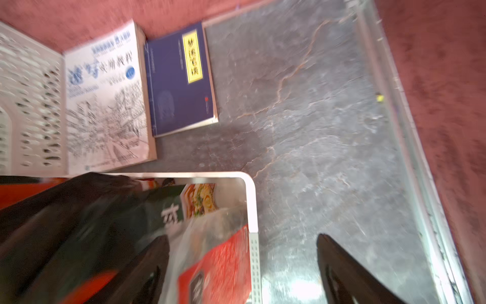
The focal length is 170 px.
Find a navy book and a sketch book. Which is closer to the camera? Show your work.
Navy book: pixel (181, 92), depth ≈ 31.5 cm
Sketch book: pixel (75, 117), depth ≈ 35.1 cm
Depths: 31.5 < 35.1
Closer: navy book
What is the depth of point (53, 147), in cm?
32.8
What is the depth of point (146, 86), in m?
0.332
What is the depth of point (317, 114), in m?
0.278
